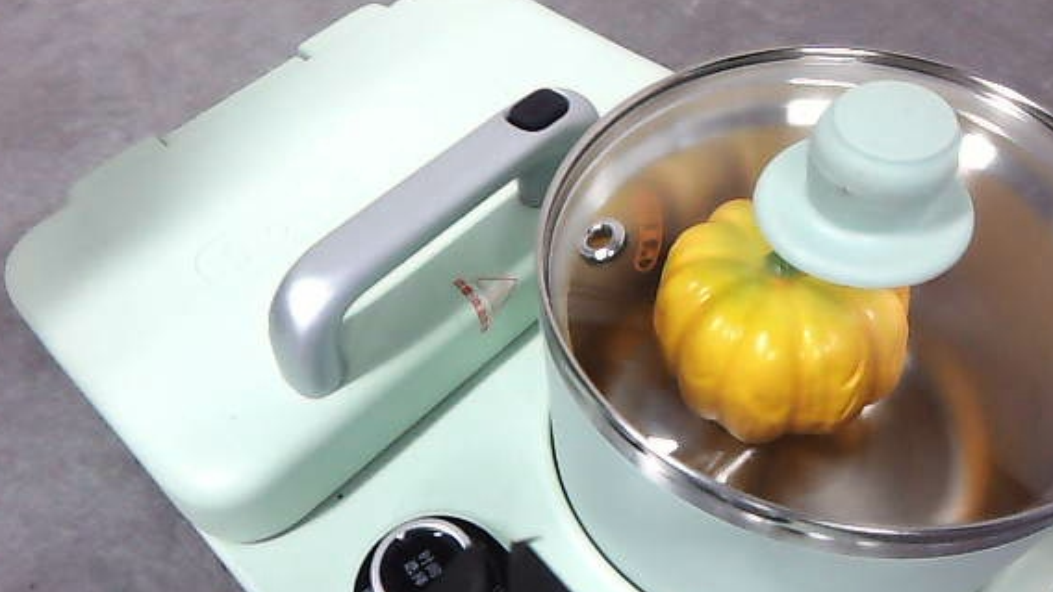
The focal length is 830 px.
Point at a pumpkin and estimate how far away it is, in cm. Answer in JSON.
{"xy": [777, 351], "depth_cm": 25.1}
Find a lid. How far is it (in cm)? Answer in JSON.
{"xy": [957, 459], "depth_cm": 25.5}
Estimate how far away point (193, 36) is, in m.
0.54
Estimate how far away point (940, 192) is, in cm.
18.3
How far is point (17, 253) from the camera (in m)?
0.32
